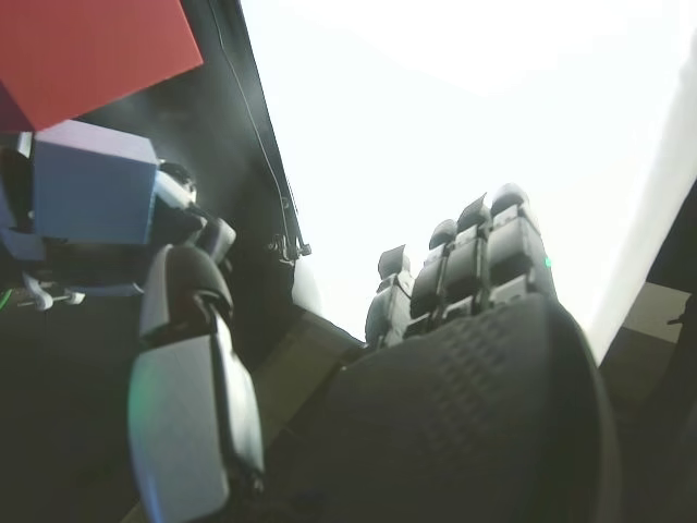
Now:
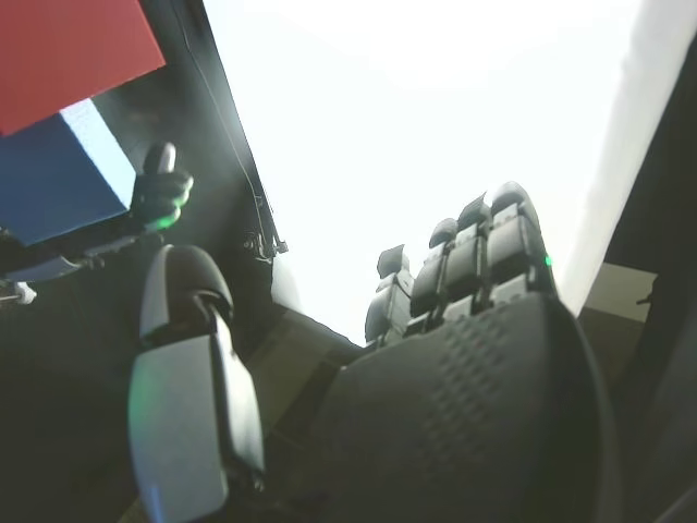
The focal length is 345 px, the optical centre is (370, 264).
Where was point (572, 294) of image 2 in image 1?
[610, 314]
